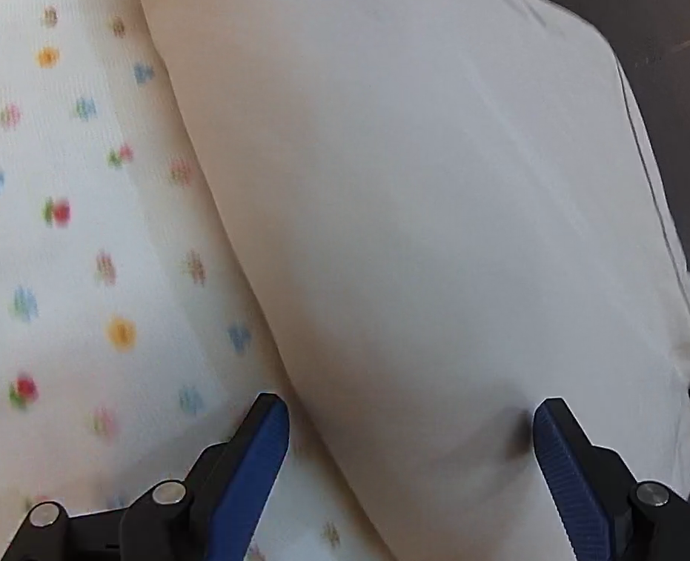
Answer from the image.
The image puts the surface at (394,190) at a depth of 12 centimetres.
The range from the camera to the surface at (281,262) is 12 centimetres.
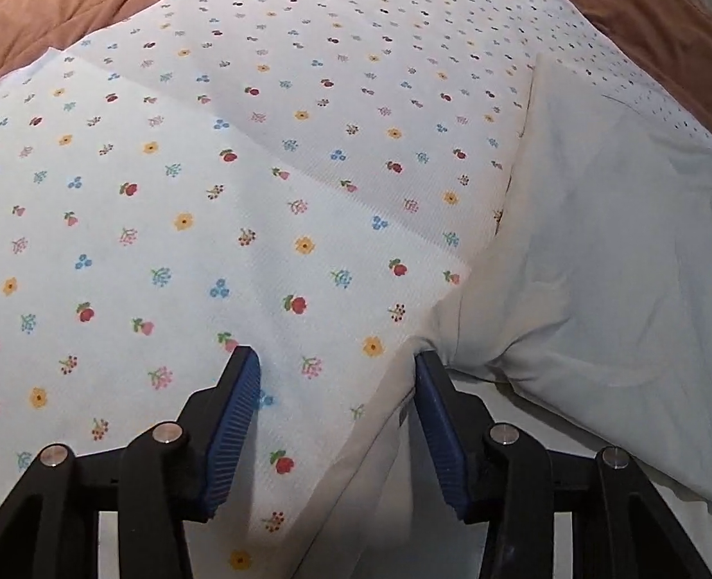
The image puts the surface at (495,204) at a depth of 18 centimetres.
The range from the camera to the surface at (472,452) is 8 centimetres.
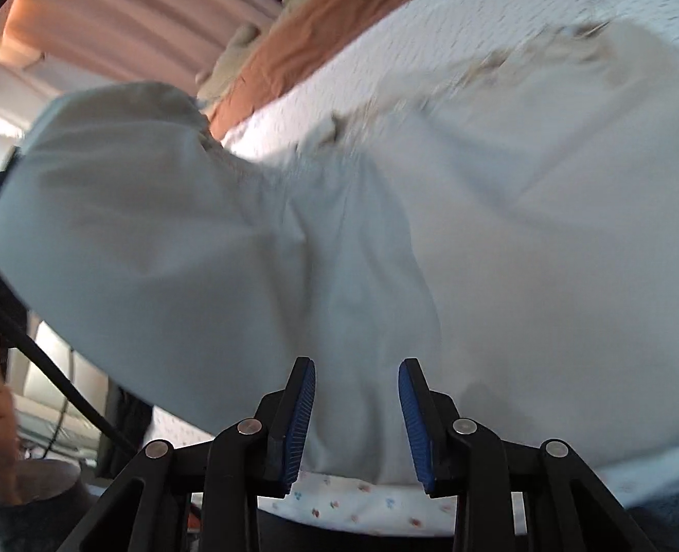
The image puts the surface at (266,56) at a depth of 69 centimetres.
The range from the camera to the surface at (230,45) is 116 centimetres.
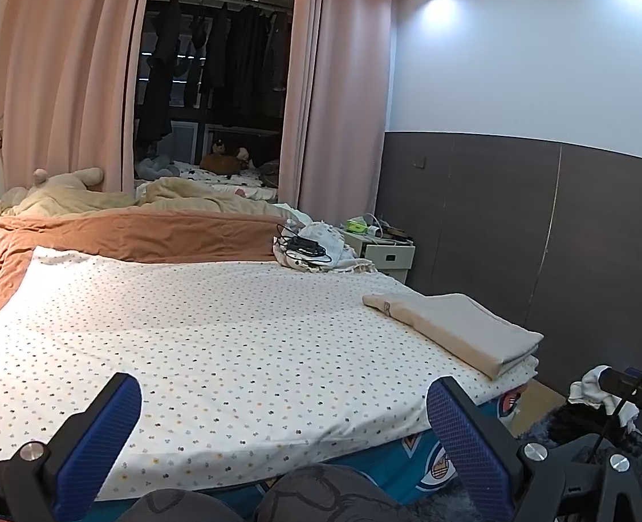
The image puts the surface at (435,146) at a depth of 197 centimetres.
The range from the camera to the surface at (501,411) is 69 centimetres.
